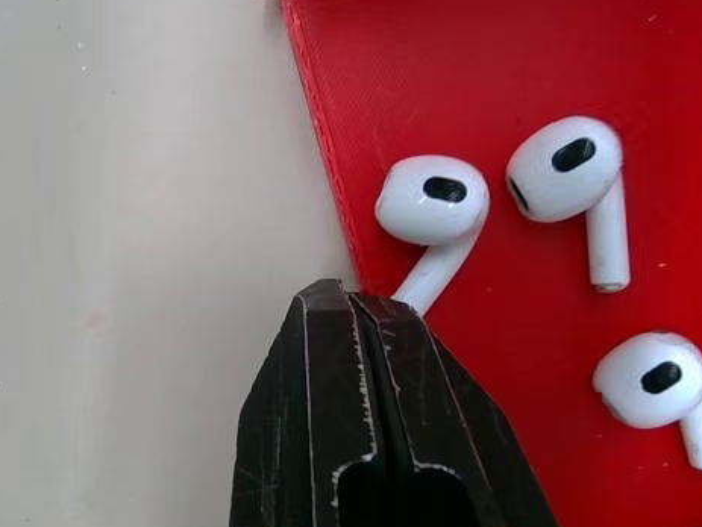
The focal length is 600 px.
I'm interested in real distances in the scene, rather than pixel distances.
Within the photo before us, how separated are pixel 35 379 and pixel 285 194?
0.056m

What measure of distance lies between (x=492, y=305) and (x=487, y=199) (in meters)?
0.021

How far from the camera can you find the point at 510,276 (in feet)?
0.353

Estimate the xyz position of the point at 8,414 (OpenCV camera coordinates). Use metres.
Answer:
(-0.063, 0.028, 0.104)

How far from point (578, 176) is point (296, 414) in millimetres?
58

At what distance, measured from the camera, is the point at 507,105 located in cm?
10.3

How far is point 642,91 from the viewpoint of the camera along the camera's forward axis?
0.105 meters

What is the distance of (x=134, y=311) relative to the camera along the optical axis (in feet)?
0.341

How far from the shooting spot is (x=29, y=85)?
96 mm

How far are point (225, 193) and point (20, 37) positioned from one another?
0.138 ft

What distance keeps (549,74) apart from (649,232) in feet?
0.108

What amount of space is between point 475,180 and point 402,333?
3.0cm

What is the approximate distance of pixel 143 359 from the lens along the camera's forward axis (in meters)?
0.106

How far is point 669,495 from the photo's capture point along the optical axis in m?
0.116

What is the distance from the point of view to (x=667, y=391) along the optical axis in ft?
0.334

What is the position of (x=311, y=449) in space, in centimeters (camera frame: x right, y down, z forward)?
(-0.4, 1.9, 6.0)

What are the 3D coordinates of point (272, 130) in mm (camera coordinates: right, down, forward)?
(-14, -23, 102)

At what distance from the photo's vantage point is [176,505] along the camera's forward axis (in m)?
0.111
